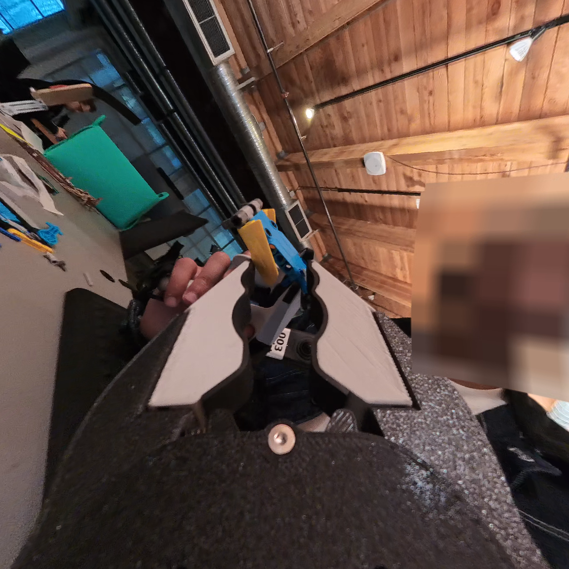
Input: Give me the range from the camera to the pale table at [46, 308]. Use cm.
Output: 25.3 cm
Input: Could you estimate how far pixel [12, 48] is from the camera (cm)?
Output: 207.1 cm
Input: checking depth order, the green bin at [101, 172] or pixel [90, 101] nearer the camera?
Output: the green bin at [101, 172]
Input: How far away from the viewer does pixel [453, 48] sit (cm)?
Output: 192.9 cm
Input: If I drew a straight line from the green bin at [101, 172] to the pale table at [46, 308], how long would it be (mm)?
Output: 1168 mm
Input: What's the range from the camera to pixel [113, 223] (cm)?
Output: 120.4 cm
